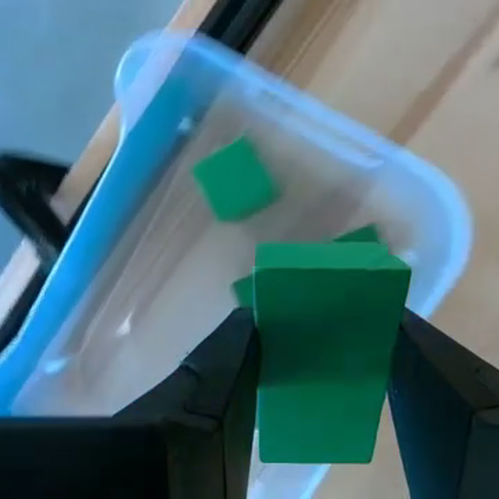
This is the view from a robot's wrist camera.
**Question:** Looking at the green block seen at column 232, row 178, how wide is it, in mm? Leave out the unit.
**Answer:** 32

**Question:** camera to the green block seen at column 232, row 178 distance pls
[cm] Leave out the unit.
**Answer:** 21.0

